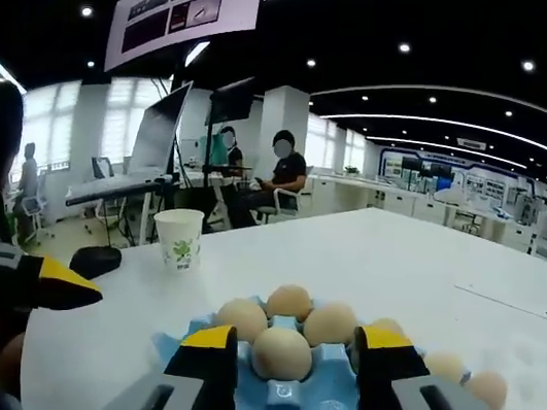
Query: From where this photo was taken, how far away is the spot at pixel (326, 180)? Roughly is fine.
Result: 3.2 m
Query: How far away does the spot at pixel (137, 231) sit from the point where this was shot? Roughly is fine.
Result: 1.8 m
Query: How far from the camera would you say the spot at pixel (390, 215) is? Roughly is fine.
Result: 0.8 m
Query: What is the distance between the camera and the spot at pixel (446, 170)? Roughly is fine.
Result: 4.1 m
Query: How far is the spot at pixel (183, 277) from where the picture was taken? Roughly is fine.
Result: 0.3 m
